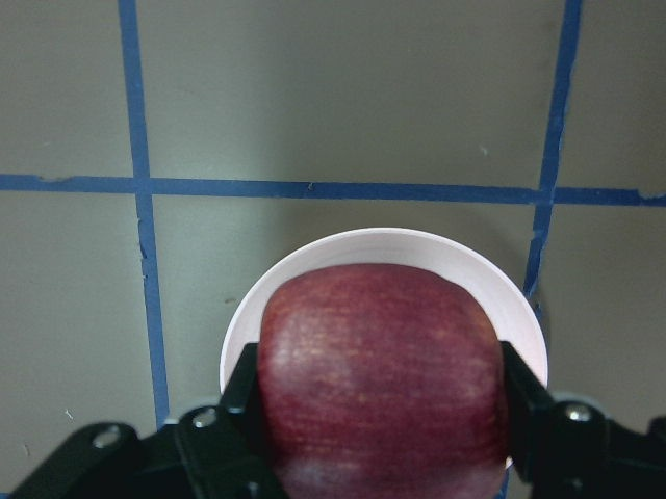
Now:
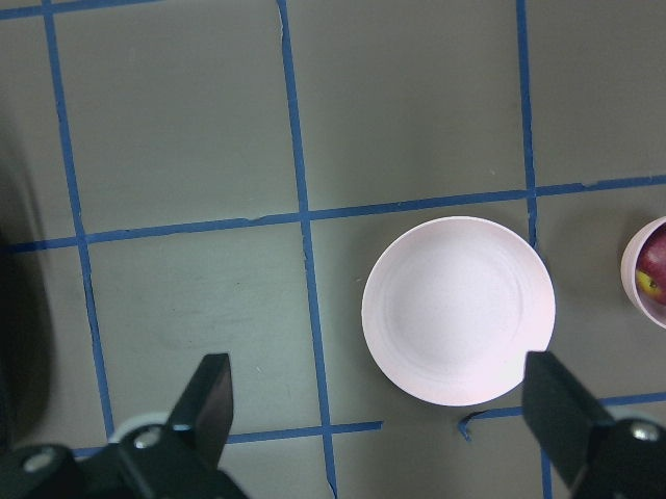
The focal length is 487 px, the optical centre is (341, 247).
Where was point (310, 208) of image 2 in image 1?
[154, 173]
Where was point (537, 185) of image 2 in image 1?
[559, 184]
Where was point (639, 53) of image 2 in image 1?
out of view
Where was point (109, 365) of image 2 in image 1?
out of view
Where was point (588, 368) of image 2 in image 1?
hidden
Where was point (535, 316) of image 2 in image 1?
hidden
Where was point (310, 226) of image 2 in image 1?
[152, 203]
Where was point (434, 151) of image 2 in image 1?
[384, 98]
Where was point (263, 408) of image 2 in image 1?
hidden
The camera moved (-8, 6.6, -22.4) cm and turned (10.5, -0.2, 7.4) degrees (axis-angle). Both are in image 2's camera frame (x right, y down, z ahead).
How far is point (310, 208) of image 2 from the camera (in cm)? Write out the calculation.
Same point in image 1: (154, 173)
Lens distortion: small
With the camera's turn undone = (154, 173) rotated by (-10.5, 0.2, -7.4) degrees = (155, 287)
Parallax in x = 155 − 310 = -155 px
Pixels from centre = 155 − 341 = -186 px
Depth = (focal length × move right − pixels from centre × move ahead) ÷ parallax = (487 × (-8) − (-186) × (-22.4)) ÷ (-155) = (-3896 − 4166.4) ÷ (-155) = -8062.4 ÷ (-155) = 52.0 cm
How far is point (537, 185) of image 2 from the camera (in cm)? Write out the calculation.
Same point in image 1: (559, 184)
Lens distortion: small
With the camera's turn undone = (559, 184) rotated by (-10.5, 0.2, -7.4) degrees = (554, 246)
Parallax in y = 246 − 185 = 61 px
Pixels from centre = 246 − 247 = -1 px
Depth = (focal length × move down − pixels from centre × move ahead) ÷ parallax = (487 × 6.6 − (-1) × (-22.4)) ÷ 61 = (3214.2 − 22.4) ÷ 61 = 3191.8 ÷ 61 = 52.3 cm
